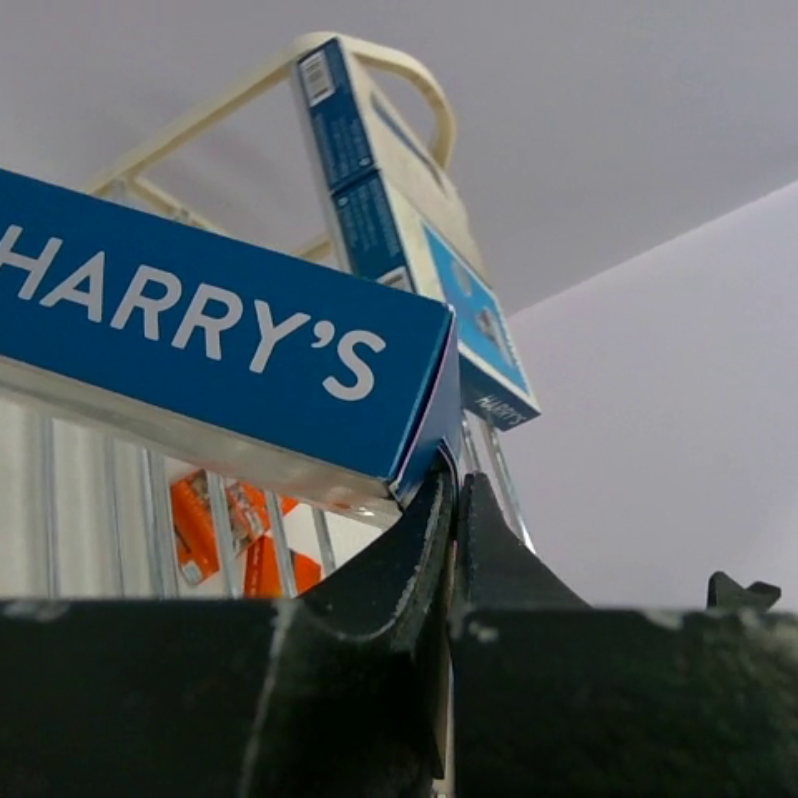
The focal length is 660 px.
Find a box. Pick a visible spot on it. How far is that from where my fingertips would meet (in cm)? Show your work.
Where the fingertips would meet: pixel (465, 481), depth ≈ 14.9 cm
Box: pixel (288, 374), depth ≈ 12.2 cm
Forward = object depth − fingertip depth = 12.2 − 14.9 = -2.7 cm
Right of the fingertips ≈ -3.2 cm
Down from the fingertips ≈ -2.3 cm
Distance = √(forward² + right² + down²) = √((-2.7)² + (-3.2)² + (-2.3)²) = 4.8 cm
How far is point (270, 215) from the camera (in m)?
0.746
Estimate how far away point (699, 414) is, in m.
0.944
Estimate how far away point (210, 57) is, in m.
0.560
